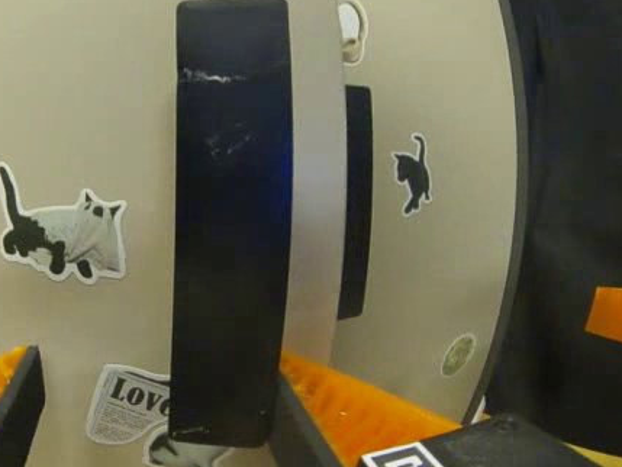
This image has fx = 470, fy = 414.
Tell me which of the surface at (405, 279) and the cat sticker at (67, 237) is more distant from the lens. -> The surface at (405, 279) lies farther out.
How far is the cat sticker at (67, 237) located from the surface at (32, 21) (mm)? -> Around 88 mm.
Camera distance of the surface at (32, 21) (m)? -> It's about 0.120 m away.
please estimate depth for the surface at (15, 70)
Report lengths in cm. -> About 12.2 cm.
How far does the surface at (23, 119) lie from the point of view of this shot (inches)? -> Around 5.0 in.
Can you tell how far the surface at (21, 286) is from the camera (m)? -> I'd say 0.135 m.
